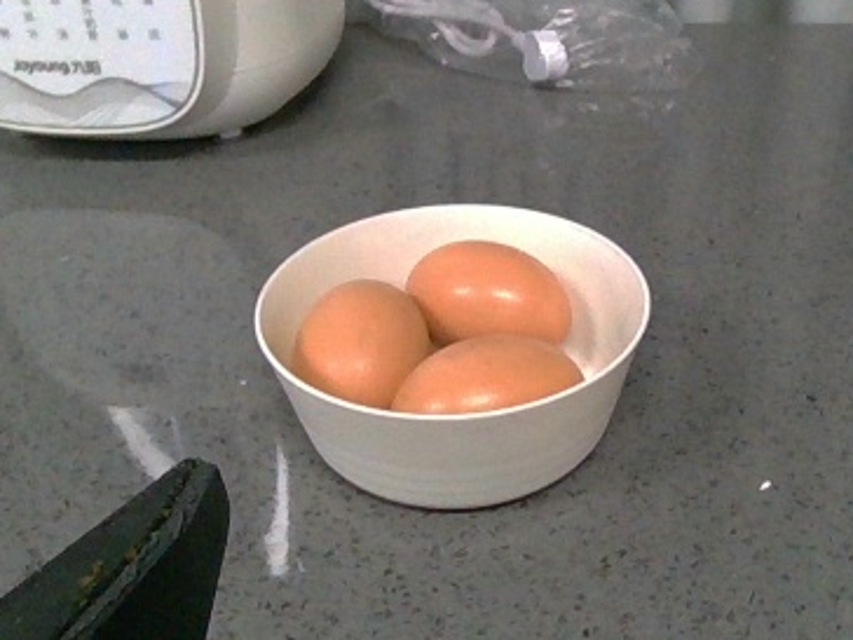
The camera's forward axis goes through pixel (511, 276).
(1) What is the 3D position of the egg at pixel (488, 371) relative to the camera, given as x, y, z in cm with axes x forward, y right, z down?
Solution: 25.5, -0.7, 2.6
